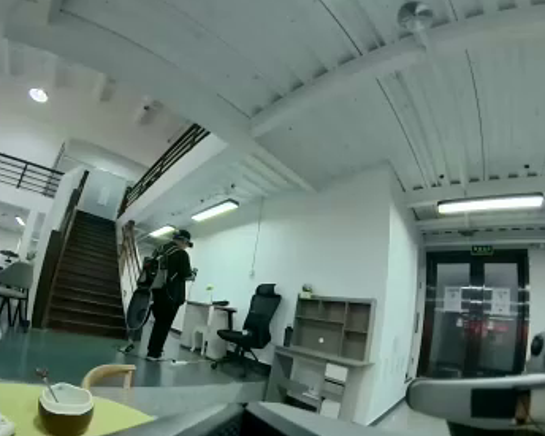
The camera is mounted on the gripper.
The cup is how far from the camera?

19 centimetres

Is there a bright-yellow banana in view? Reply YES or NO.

NO

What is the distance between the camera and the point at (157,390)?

133 centimetres

